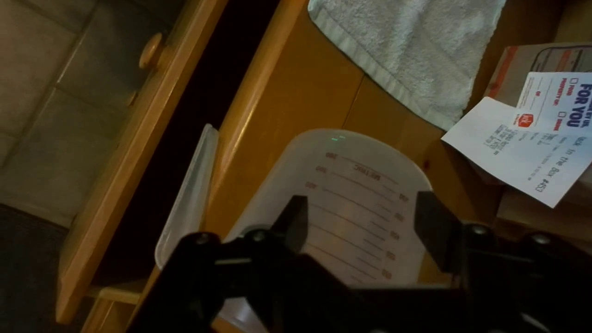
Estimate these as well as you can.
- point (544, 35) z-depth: 19 inches
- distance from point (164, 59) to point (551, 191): 16 inches
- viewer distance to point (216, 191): 9 inches
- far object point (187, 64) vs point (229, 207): point (187, 64)
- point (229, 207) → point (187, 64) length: 6 inches
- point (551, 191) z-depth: 12 inches
